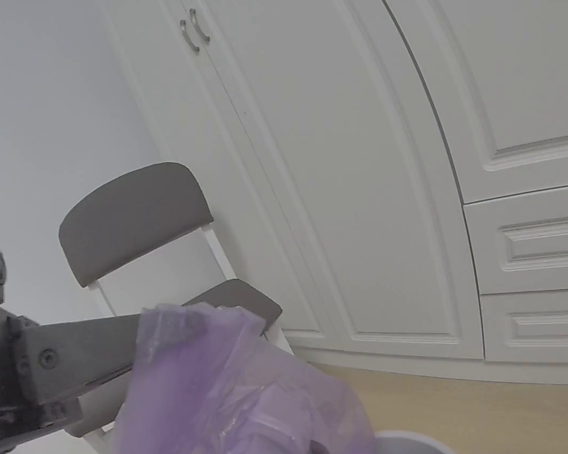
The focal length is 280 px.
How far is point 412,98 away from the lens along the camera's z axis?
0.441 metres

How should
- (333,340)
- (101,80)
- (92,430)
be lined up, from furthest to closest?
(101,80), (333,340), (92,430)

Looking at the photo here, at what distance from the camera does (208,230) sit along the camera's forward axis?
0.729 metres

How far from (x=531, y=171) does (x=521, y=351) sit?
36.9 cm

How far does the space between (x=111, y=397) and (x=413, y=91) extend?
0.663 metres

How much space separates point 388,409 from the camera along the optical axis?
1.859 ft

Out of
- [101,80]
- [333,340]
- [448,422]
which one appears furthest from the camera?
[101,80]

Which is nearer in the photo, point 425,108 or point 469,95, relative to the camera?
point 469,95

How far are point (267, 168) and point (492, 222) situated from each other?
49.2 centimetres

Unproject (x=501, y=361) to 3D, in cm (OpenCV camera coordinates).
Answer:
(49.3, 27.0, 46.6)

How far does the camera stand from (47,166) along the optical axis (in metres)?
0.789

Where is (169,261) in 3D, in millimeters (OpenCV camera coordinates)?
(-463, 124, 1073)

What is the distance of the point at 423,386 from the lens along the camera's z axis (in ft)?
1.939

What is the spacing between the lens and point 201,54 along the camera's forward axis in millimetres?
668

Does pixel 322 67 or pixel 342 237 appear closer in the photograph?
pixel 322 67

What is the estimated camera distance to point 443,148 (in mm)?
436

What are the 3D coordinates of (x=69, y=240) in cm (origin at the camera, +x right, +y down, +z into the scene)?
(-53.4, 0.5, 59.8)

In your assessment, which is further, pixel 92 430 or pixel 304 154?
pixel 304 154

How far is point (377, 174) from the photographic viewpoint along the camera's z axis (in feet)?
1.731

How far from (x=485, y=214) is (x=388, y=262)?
22.4 cm

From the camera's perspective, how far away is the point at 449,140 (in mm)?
427

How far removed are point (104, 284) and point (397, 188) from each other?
0.964 meters

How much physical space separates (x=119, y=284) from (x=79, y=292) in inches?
6.24
